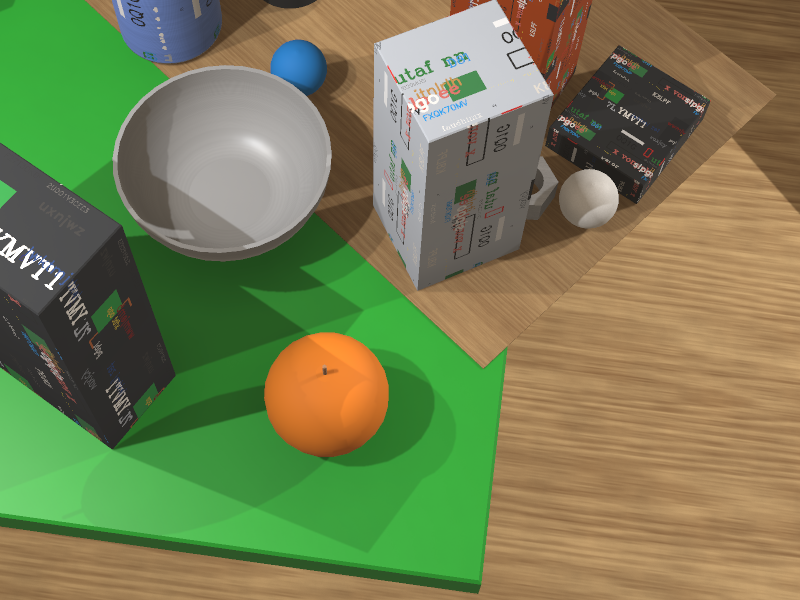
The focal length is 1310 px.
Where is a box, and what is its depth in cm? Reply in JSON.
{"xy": [627, 122], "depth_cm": 90.4}
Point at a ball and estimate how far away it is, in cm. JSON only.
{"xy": [300, 65], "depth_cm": 90.4}
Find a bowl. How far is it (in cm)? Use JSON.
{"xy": [222, 162], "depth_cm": 90.9}
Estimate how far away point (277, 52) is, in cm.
91.3
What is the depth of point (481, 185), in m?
0.78
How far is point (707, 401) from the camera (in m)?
1.67
